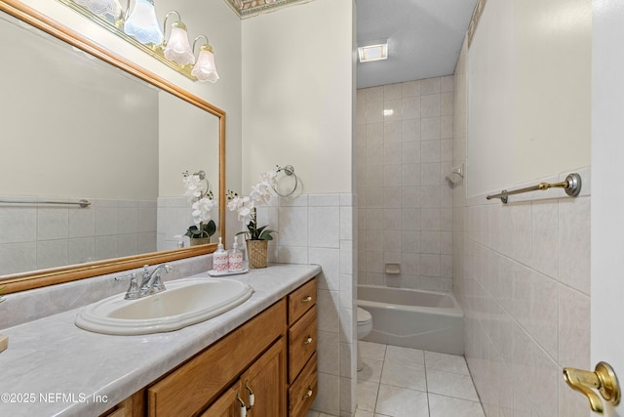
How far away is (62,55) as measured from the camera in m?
0.94

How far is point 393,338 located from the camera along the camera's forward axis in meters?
2.40

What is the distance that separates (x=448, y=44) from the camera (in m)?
2.28

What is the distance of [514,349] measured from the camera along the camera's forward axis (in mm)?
1124

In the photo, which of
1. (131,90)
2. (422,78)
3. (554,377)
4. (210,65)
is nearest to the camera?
(554,377)

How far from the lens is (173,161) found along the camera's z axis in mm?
1361

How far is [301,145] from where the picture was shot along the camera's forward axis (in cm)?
168

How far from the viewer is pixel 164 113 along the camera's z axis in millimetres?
1319

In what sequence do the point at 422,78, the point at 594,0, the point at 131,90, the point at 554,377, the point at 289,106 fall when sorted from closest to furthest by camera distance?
1. the point at 594,0
2. the point at 554,377
3. the point at 131,90
4. the point at 289,106
5. the point at 422,78

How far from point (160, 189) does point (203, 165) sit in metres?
0.30

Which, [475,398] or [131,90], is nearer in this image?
[131,90]

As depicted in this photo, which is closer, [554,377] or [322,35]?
[554,377]

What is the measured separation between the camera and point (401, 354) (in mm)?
2254

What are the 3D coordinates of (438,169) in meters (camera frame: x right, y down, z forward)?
(1.34, -0.41, 2.88)

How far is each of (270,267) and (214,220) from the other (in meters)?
0.43

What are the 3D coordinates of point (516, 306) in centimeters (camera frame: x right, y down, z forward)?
(83, 40, 110)

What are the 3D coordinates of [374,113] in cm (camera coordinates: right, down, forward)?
(72, -108, 311)

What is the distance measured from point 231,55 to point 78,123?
3.51 ft

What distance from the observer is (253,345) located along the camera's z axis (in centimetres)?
94

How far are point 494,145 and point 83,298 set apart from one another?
1.92 metres

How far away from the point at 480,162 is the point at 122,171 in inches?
77.4

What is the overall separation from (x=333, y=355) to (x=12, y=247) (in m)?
1.48

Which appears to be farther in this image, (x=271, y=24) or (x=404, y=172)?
(x=404, y=172)
